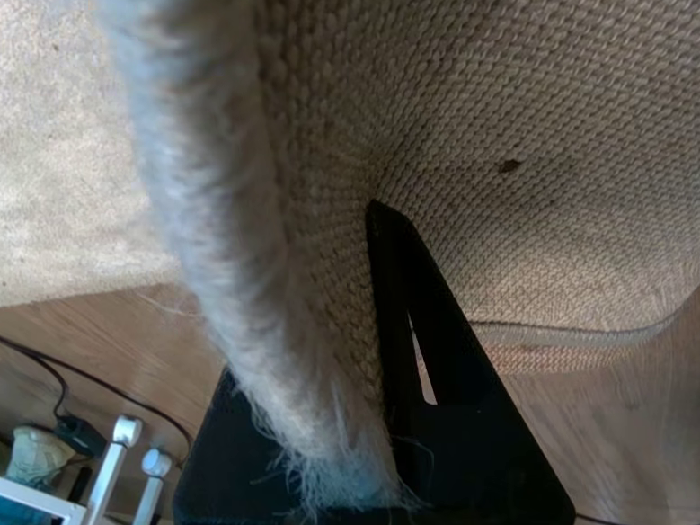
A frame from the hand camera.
Depth estimate for point 145,325, please.
roughly 0.602 m

Distance of point 93,458 from the lens?
roughly 0.997 m

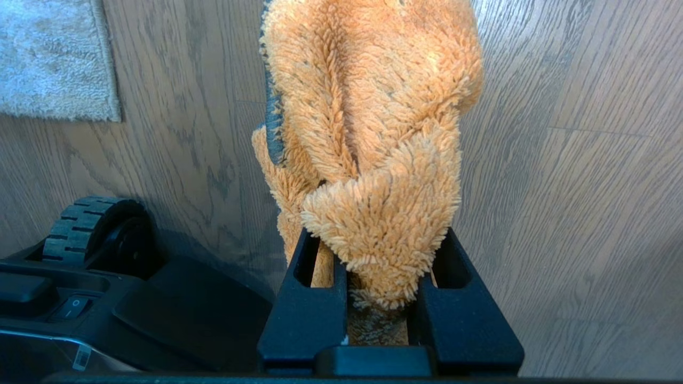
Depth estimate for point 632,59, please.
roughly 0.332 m

Distance of point 620,279 from the lens?
roughly 0.445 m

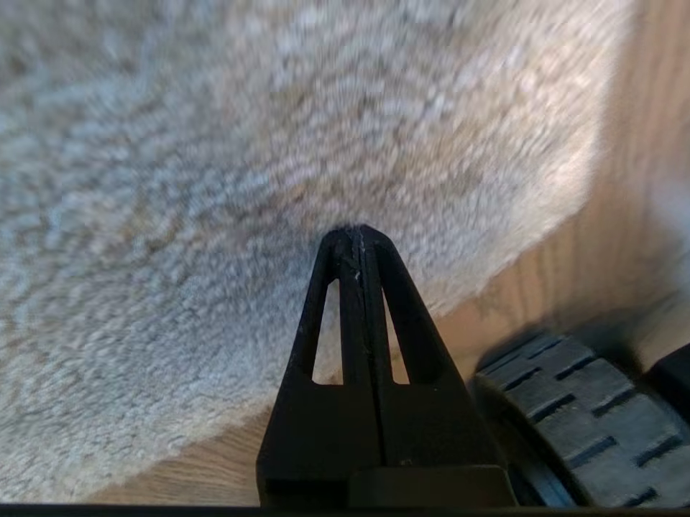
Depth estimate for point 537,283, please.
roughly 0.223 m

Distance of point 407,187 from the lens?
roughly 0.142 m

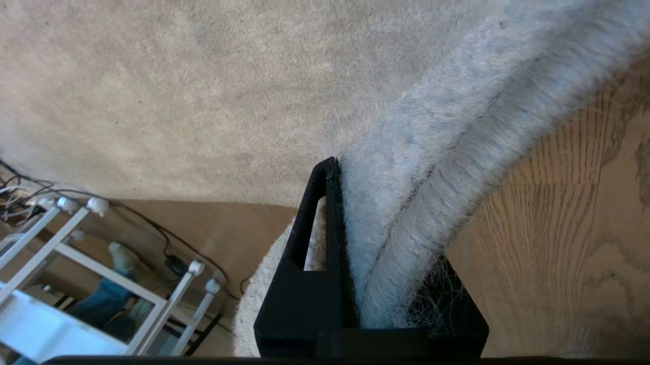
Depth estimate for point 193,98, please.
roughly 0.400 m

Distance of point 249,109 from the lens?
roughly 0.381 m

